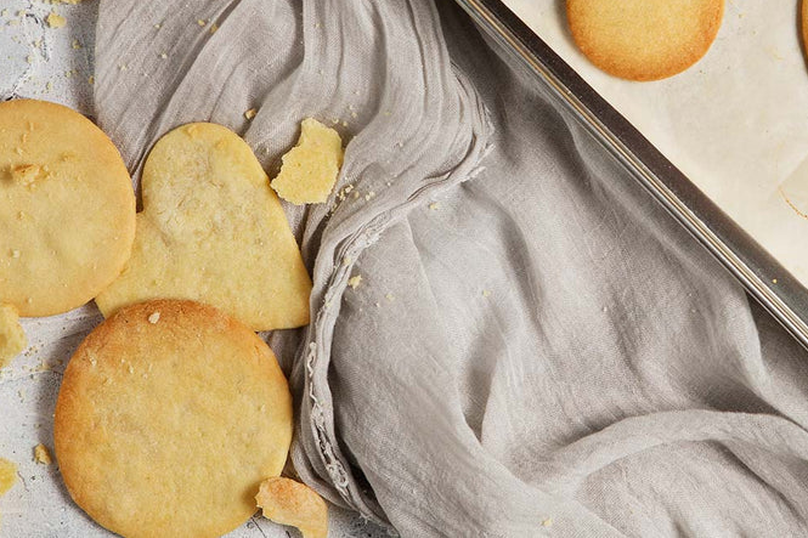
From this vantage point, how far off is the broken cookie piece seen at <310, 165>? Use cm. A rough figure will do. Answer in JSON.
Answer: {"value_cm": 46}
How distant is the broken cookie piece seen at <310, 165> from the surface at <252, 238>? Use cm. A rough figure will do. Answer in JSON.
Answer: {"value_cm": 3}
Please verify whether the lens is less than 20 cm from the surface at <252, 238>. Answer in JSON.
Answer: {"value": false}
